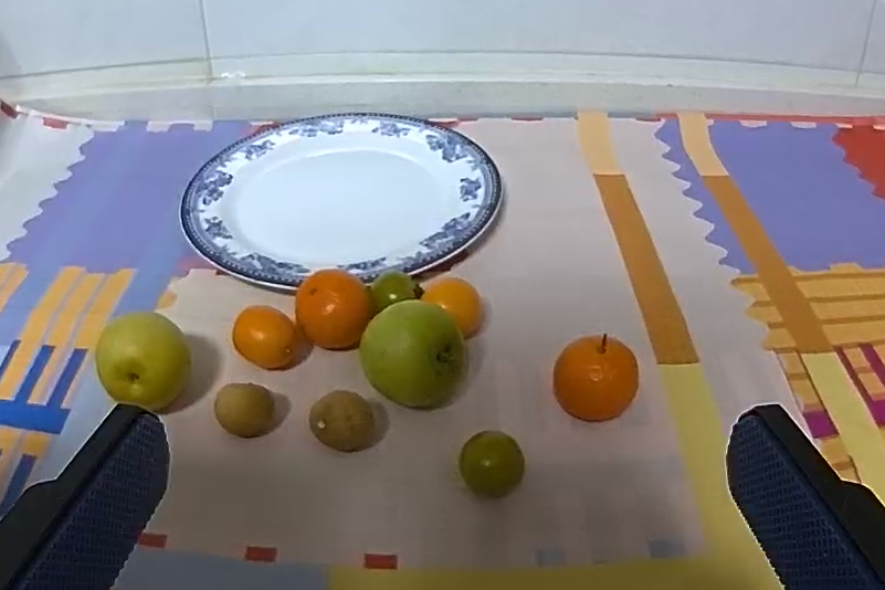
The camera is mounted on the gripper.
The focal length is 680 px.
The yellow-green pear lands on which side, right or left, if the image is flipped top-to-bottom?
Left
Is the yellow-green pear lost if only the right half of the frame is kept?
Yes
